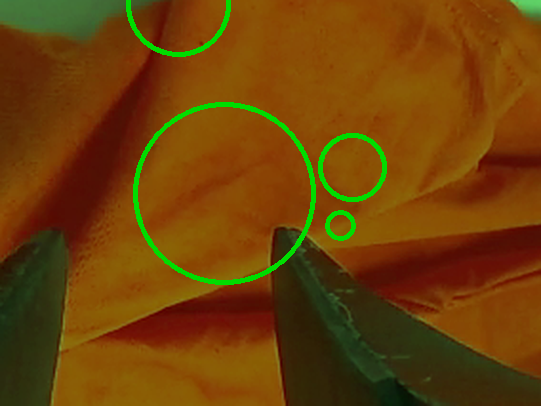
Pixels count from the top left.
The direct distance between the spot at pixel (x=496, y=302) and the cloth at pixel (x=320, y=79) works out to 18.1 centimetres.
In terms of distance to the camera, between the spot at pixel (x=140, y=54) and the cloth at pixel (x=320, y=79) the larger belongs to the cloth at pixel (x=320, y=79).
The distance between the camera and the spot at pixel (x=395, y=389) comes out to 7.8 centimetres.
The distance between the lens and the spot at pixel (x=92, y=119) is 17.5 centimetres.
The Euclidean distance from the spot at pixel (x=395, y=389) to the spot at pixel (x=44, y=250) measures 7.5 centimetres.
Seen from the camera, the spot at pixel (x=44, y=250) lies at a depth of 13.1 centimetres.
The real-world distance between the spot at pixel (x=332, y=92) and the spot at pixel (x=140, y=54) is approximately 7.1 centimetres.
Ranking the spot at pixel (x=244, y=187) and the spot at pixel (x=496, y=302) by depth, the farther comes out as the spot at pixel (x=496, y=302).
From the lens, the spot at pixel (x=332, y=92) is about 23.1 centimetres away.
